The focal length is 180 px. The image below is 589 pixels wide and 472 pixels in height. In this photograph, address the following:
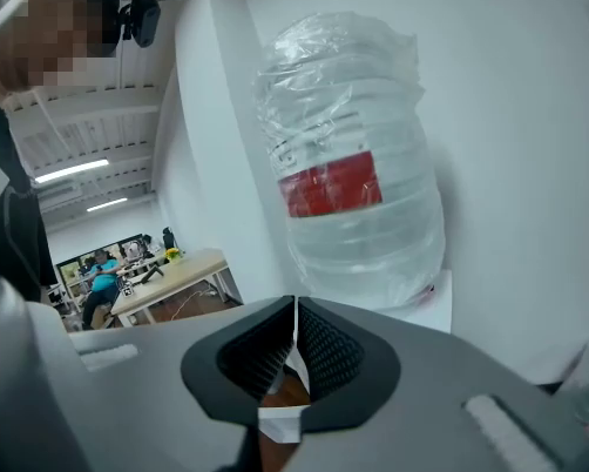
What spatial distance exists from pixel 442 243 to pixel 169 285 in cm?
139.5

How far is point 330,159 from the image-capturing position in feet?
0.600

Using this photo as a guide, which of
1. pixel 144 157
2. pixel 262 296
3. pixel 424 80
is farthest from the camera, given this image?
pixel 144 157

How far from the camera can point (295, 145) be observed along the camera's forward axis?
199 millimetres

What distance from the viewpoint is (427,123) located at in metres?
0.344

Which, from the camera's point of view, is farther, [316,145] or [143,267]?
[143,267]

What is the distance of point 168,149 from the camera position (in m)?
1.971

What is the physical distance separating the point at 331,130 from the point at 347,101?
0.037 metres

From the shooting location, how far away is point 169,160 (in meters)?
2.053

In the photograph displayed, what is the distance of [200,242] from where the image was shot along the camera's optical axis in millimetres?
2157

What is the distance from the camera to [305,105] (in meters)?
0.167

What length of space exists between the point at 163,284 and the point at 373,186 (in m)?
1.421

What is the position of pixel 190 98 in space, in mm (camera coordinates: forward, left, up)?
(700, 565, 711)

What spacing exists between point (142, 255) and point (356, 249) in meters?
3.493

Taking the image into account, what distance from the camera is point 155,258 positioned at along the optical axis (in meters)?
2.458

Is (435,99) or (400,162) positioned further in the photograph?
(435,99)

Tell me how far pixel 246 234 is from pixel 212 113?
523 millimetres

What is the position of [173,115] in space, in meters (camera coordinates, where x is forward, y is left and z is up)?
(1.545, 1.430, 1.339)

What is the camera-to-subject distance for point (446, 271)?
318mm

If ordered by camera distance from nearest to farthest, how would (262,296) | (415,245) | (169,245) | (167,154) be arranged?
(415,245) → (262,296) → (167,154) → (169,245)

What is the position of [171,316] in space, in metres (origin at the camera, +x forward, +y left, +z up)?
(2.061, 1.633, -1.109)

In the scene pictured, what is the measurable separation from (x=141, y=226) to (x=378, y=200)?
17.489 feet

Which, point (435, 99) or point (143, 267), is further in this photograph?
point (143, 267)
